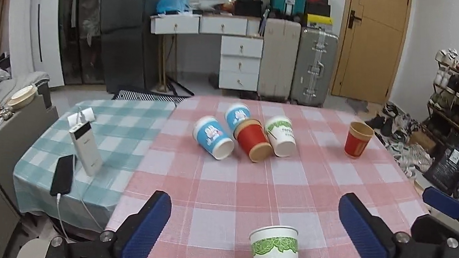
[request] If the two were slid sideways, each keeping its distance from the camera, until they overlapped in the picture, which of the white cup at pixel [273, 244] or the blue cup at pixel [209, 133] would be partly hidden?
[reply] the blue cup
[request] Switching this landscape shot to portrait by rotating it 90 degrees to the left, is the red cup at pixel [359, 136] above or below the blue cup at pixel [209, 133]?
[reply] above
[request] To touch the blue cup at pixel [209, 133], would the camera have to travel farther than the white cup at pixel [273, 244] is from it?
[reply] yes
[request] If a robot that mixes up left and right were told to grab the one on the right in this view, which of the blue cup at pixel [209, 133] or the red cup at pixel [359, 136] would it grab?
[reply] the blue cup
